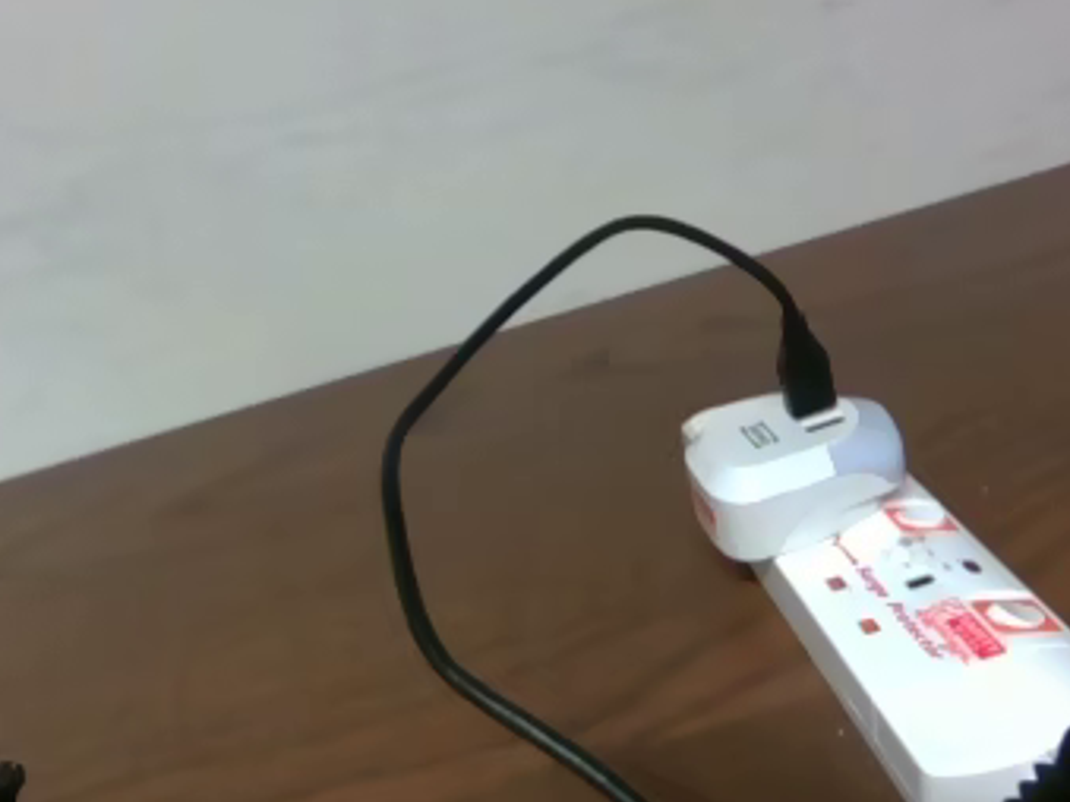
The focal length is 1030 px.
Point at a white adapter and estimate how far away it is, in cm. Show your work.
Position in the image: (793, 472)
Edge pixels: (692, 496), (902, 439)
Apparent span = √((902 − 692)² + (496 − 439)²) = 218 px
True span ≈ 7.2 cm
Depth = focal length × true span / apparent span = 1030 × 7.2 / 218 = 34.0 cm
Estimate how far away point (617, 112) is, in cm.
58.0
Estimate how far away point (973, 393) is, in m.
0.441
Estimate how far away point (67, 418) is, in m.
0.615
